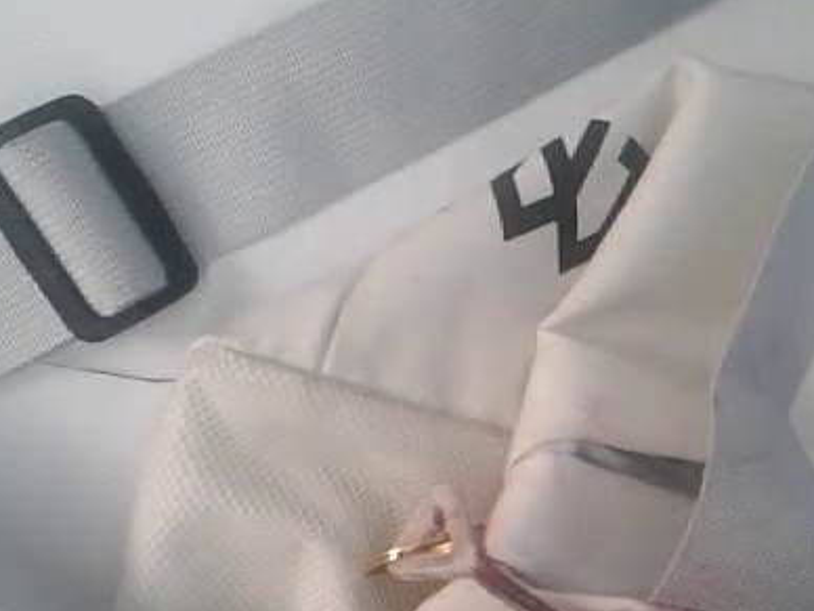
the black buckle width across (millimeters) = 31
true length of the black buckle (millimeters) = 47
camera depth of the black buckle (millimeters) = 215
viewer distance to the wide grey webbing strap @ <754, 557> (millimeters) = 202
